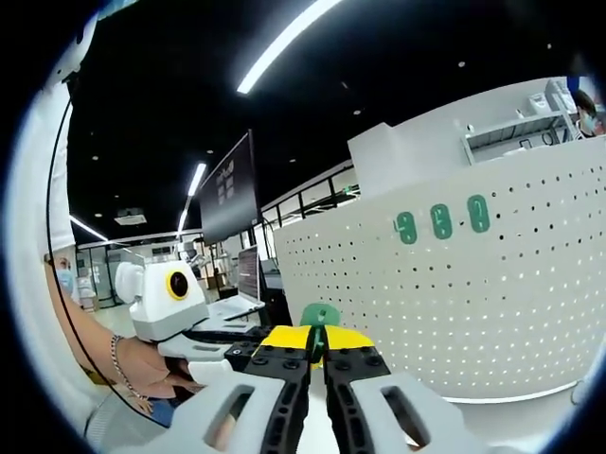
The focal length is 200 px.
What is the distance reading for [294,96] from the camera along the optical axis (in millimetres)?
2047

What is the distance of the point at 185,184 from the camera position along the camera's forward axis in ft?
10.623

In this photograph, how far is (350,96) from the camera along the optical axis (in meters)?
2.122

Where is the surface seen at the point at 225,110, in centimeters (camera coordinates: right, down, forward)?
(-105.8, -147.7, 191.8)

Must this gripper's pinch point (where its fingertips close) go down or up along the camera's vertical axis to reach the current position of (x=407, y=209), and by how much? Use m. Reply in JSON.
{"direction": "up", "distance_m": 0.087}

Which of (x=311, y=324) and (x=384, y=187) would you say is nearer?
(x=311, y=324)

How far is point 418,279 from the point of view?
248 mm

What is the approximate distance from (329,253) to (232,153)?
641 mm

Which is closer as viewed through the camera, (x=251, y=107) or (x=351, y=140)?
(x=251, y=107)

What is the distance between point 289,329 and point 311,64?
2343 millimetres

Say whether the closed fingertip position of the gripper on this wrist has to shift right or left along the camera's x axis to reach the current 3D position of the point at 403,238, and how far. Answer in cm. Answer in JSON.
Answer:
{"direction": "right", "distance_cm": 11.5}

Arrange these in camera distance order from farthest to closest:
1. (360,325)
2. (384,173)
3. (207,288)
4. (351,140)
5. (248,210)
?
(207,288) > (351,140) > (384,173) > (248,210) > (360,325)

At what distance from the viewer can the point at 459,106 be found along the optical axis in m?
1.722

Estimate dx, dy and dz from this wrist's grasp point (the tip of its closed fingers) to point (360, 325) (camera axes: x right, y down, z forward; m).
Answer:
(0.074, 0.116, 0.205)

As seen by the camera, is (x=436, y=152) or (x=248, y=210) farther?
(x=436, y=152)

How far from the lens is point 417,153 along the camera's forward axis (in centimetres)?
234.4

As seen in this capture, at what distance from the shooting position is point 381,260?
0.959ft

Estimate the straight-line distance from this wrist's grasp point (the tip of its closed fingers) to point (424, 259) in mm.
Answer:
180

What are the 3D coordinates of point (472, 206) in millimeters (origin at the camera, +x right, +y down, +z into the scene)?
(190, -31, 184)

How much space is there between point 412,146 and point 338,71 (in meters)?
1.427

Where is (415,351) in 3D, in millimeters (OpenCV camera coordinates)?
(163, 192, 251)

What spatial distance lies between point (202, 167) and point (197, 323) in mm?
3339

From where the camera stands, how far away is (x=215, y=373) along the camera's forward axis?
0.329 feet

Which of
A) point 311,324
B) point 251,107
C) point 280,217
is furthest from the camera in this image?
point 280,217

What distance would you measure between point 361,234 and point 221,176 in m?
0.756

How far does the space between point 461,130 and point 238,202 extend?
215.6cm

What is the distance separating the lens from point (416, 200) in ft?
0.789
